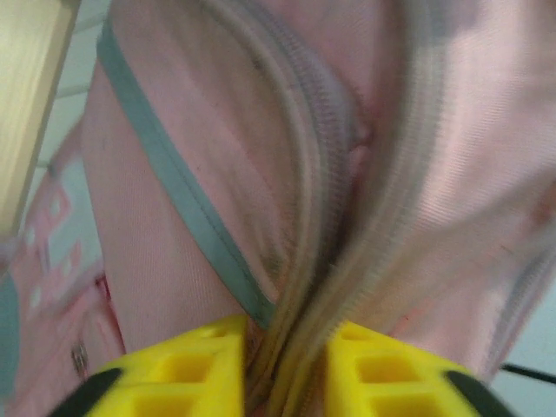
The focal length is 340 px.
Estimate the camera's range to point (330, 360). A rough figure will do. 7 centimeters
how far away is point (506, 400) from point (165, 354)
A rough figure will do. 16 centimeters
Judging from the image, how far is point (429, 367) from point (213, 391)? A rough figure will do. 4 centimeters
